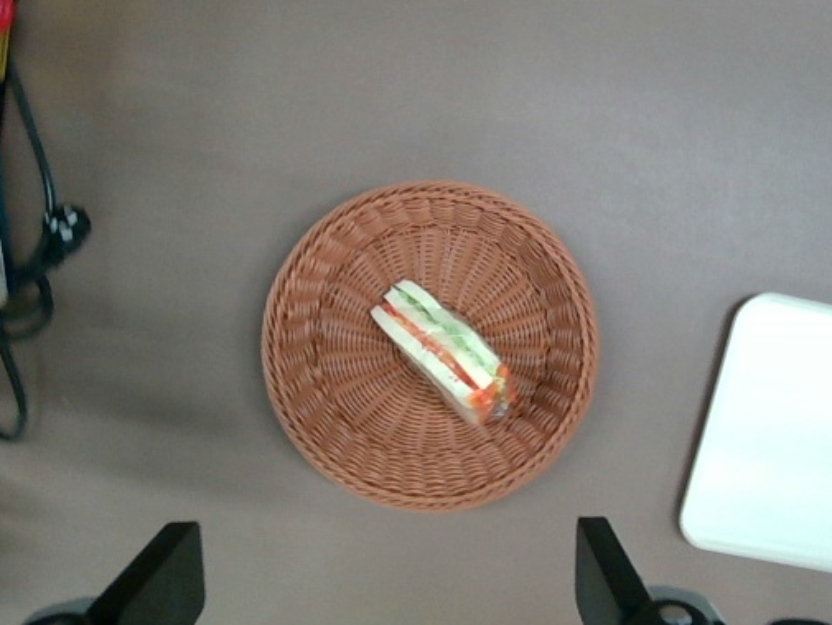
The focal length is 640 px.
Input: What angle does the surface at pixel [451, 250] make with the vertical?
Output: 88 deg
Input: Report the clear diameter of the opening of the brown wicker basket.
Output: 27 cm
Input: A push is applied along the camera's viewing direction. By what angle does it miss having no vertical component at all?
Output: 82 deg
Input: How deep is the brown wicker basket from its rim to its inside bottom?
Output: 4 cm
